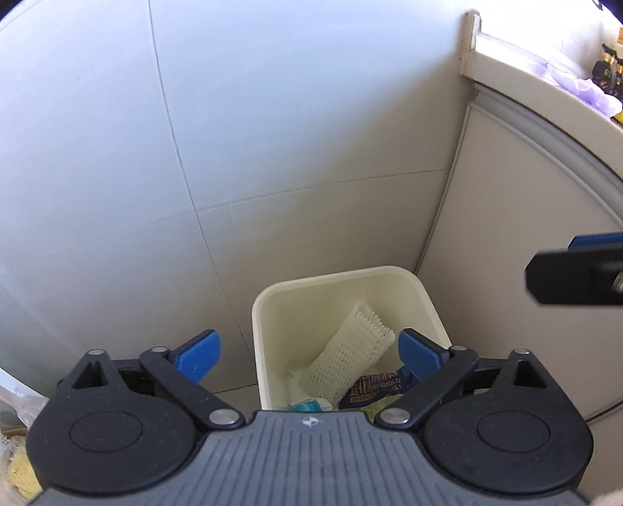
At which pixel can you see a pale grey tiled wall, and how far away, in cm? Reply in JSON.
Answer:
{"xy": [273, 136], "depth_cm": 26.5}

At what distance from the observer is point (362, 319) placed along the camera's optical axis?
40.2 centimetres

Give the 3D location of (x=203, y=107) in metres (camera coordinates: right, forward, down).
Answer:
(-0.100, 0.218, -0.138)

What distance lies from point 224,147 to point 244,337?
348mm

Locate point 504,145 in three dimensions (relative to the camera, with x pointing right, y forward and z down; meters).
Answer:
(0.222, 0.257, -0.132)

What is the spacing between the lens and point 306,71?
224 millimetres

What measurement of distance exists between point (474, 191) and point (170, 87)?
0.375 m

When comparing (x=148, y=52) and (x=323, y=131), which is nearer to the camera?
(x=148, y=52)

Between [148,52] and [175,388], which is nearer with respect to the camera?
[175,388]

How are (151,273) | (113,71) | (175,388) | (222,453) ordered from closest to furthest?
(222,453) < (175,388) < (113,71) < (151,273)

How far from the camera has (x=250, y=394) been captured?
61.1 centimetres

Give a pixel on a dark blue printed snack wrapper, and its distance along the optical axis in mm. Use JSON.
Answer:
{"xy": [374, 389], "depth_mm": 381}

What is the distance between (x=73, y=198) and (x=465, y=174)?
19.12 inches

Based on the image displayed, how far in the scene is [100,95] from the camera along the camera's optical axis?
0.167 meters

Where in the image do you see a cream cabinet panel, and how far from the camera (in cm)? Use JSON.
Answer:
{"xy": [526, 253], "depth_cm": 26.9}

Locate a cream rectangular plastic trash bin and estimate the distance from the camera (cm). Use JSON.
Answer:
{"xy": [269, 308], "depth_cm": 35.8}

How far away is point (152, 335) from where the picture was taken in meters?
0.420

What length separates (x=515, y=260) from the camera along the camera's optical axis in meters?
0.289

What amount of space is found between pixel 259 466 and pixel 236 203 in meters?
0.293

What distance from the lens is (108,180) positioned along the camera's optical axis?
22.7 centimetres

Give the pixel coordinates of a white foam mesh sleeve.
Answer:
[351,352]

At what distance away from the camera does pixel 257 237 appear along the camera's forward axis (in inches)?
13.82
